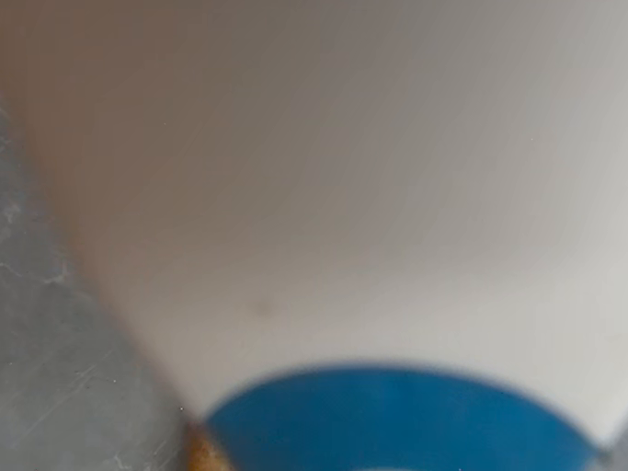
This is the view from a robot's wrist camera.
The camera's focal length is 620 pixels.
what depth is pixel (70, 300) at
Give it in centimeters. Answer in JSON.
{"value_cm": 30.7}
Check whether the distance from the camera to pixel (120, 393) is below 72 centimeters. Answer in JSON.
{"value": true}
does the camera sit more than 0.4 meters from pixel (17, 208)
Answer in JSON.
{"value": false}
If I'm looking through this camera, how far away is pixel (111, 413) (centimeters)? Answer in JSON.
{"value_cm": 29.4}
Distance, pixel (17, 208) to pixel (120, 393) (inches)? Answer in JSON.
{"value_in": 3.7}
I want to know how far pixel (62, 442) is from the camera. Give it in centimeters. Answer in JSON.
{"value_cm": 28.8}
